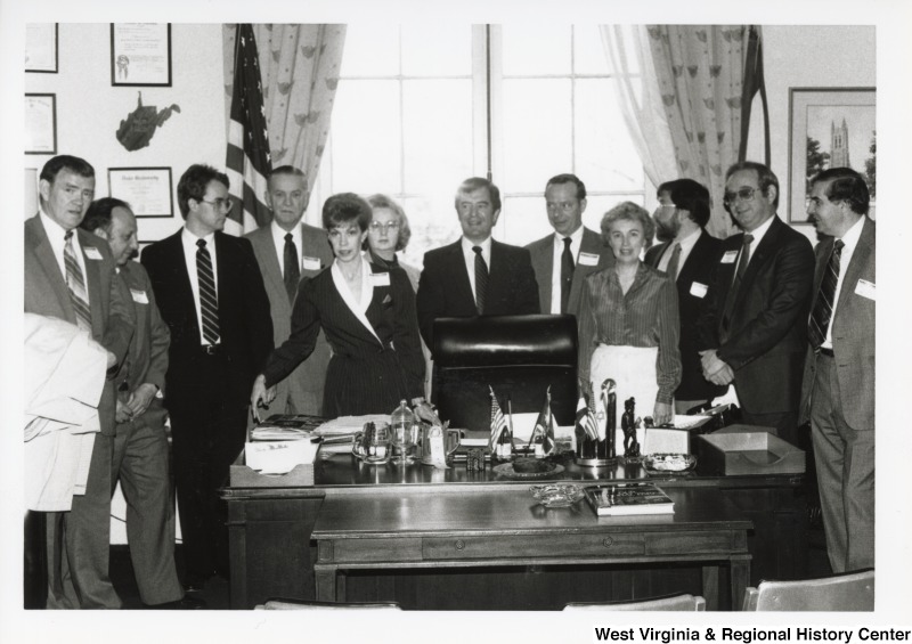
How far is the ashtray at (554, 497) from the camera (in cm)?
272.5
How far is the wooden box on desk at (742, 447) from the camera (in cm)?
297.9
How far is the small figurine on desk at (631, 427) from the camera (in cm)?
317.6
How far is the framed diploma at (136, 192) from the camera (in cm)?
472.3
